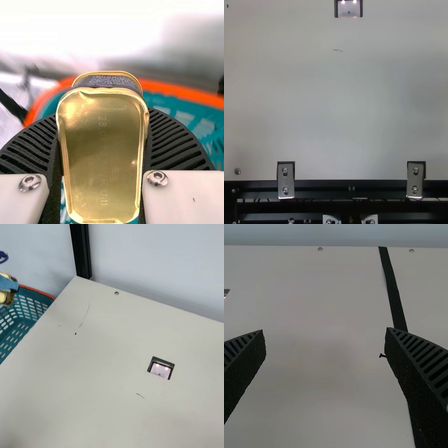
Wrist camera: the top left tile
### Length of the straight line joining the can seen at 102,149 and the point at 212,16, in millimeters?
roughly 232 mm

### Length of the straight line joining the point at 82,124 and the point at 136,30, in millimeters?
roughly 242 mm

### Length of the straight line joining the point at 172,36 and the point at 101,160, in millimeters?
roughly 249 mm

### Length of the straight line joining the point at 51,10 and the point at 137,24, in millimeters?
roughly 141 mm

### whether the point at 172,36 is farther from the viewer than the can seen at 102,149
yes

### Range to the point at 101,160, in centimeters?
roughly 10.3 cm

